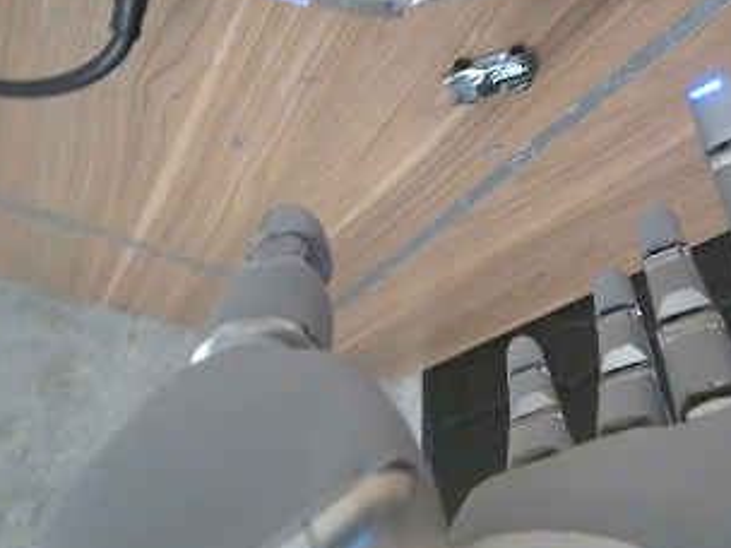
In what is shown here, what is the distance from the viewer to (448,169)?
50.1 cm

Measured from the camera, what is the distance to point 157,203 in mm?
635

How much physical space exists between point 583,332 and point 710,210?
0.750 feet

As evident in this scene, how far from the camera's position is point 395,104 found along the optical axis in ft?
1.480

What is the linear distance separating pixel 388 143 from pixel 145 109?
199 mm

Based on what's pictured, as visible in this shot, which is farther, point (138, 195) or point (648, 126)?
point (138, 195)

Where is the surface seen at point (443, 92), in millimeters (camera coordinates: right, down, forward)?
(65, -132, 429)

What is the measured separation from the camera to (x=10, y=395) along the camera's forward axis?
787 millimetres

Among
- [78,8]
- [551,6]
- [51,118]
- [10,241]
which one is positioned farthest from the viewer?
[10,241]

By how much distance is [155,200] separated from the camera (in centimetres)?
63.2

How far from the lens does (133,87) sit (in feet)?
1.649

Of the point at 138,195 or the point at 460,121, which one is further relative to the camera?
the point at 138,195

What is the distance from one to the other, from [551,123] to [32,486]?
0.720m

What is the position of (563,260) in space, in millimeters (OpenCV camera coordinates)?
(228, -15, 582)

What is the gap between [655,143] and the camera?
41.9 centimetres

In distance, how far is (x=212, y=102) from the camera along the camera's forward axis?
49.7 cm

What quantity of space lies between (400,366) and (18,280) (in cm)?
51.2

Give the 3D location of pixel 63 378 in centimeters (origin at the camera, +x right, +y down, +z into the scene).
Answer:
(-36.9, 12.9, 81.7)

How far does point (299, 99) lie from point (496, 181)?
180 mm

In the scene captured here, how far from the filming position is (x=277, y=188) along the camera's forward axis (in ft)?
1.883

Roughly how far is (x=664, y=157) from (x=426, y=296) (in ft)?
1.139

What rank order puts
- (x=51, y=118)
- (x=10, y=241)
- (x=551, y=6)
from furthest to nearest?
(x=10, y=241)
(x=51, y=118)
(x=551, y=6)
